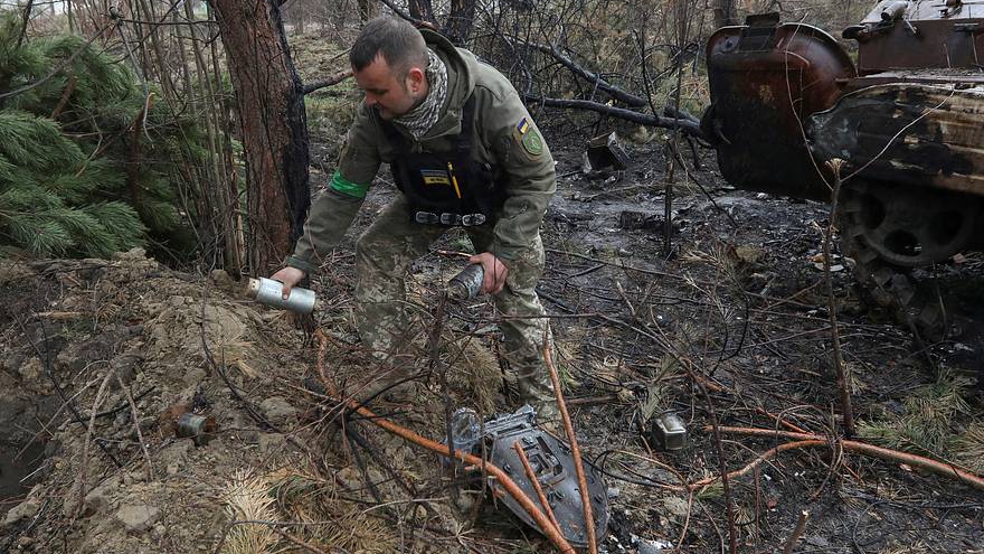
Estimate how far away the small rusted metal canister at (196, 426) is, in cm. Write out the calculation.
Edge pixels: (176, 428), (216, 428)
Real size ≈ 14.4 cm
Size in the image = 216 - 176 = 40 px
Focal length ≈ 710 px
Depth = focal length * real size / size in the image = 710 * 14.4 / 40 = 255.6 cm
